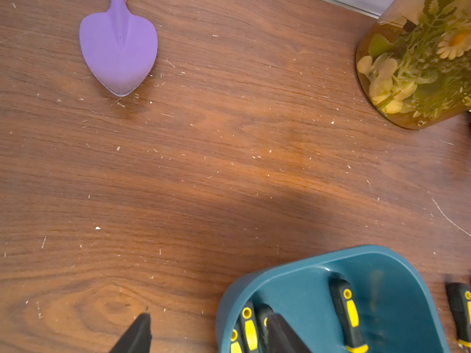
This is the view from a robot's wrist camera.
State the lateral offset of the purple trowel at pixel (x=118, y=36) with respect to the gripper tips. Use a full sentence.
The sideways correction needed to align the end effector with the purple trowel at pixel (x=118, y=36) is 89mm left.
How far must you still advance to be level with the purple trowel at pixel (x=118, y=36)? Use a full sentence.
Along the tool axis, the purple trowel at pixel (x=118, y=36) sits beyond the tool tip by 195mm.
Wrist camera view: which way, up or down, to aim the gripper at the purple trowel at pixel (x=118, y=36)? Use a full sentence.
In the gripper's camera frame, the direction toward the purple trowel at pixel (x=118, y=36) is up.
